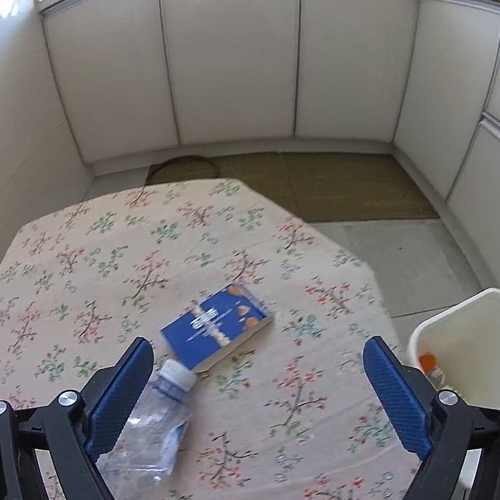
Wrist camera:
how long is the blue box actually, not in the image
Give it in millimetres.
98 mm.
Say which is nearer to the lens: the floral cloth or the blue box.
The floral cloth.
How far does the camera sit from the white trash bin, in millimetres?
342 mm.
